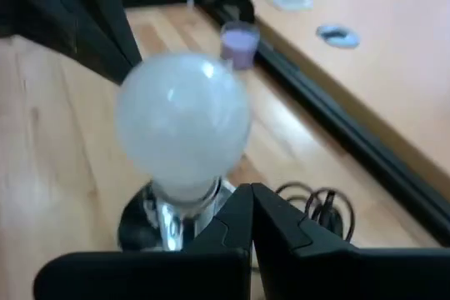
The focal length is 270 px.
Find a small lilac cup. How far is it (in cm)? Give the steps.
Position in the image: (239, 32)
Endpoints: (222, 45), (257, 45)
Span in the image = 257 - 222 = 35 px
True span ≈ 4.6 cm
Depth = focal length · true span / span in the image = 270 · 4.6 / 35 = 35.5 cm
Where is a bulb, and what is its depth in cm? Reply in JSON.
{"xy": [182, 117], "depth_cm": 11.0}
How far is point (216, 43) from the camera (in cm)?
41.1
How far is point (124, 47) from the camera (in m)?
0.139
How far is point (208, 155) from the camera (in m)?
0.118
